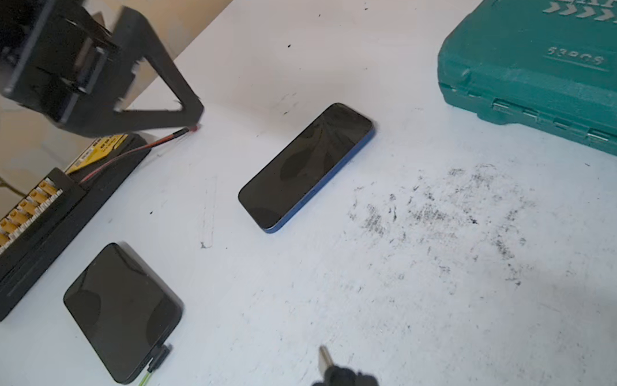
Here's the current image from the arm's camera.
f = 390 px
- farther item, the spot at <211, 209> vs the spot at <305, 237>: The spot at <211, 209>.
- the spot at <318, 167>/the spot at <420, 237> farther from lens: The spot at <318, 167>.
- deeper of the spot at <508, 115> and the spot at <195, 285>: The spot at <195, 285>.
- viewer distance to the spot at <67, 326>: 40.9 centimetres.
